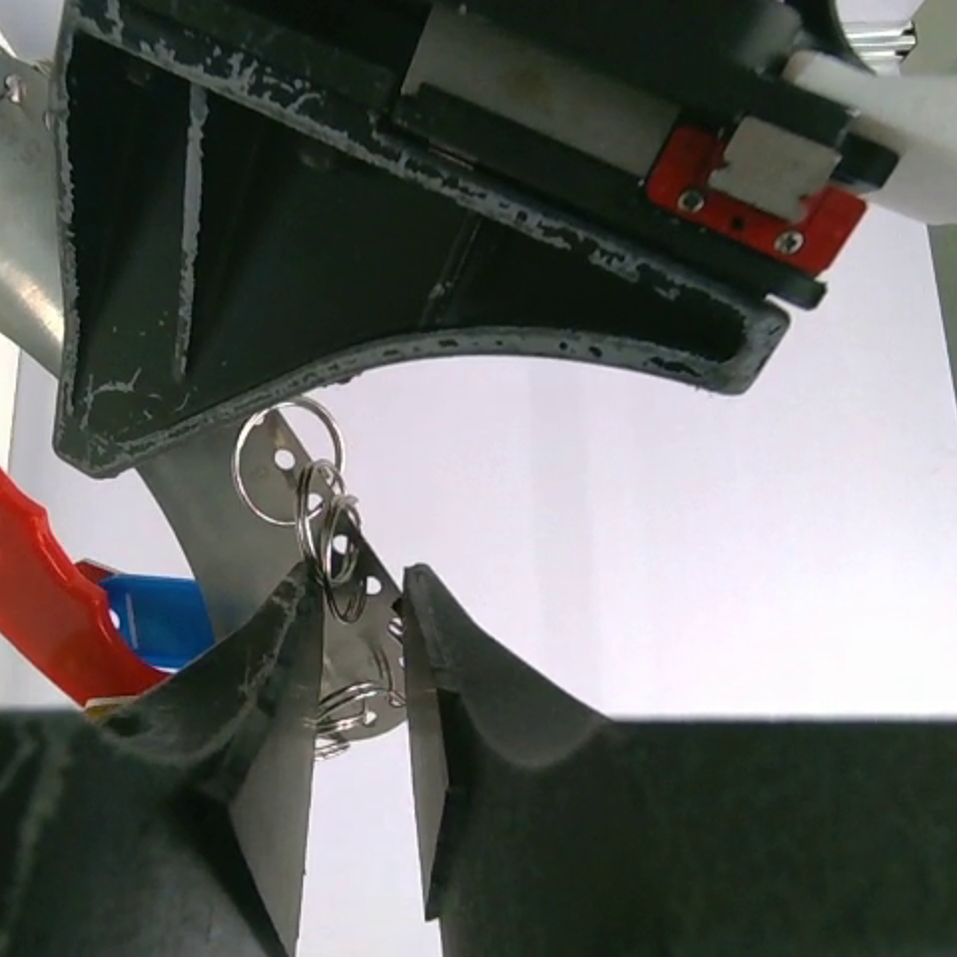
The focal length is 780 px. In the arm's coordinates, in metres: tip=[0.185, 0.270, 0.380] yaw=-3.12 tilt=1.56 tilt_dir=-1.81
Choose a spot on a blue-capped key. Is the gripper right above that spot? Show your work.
Blue-capped key: pixel (164, 627)
Where the gripper would land: (357, 576)
Error right in the picture: about 0.013 m (measured parallel to the ground, though from here the point appears left of the landing spot)
Error up in the picture: about -0.006 m
Picture right, in the arm's axes = (cos(yaw), sin(yaw)) = (cos(-3.12), sin(-3.12)) = (-1.000, -0.022)
Picture up, in the arm's axes = (-sin(yaw), cos(yaw)) = (0.022, -1.000)
Move = error right * picture right + error up * picture up = 0.013 * (-1.000, -0.022) + (-0.006) * (0.022, -1.000) = (-0.013, 0.006) m
New position = tip + move = (0.185, 0.270) + (-0.013, 0.006) = (0.172, 0.276) m
Length of the move = sqrt((-0.013)^2 + 0.006^2) = 0.014 m
Lined up (within 0.02 m)? 0.014 < 0.02, so yes
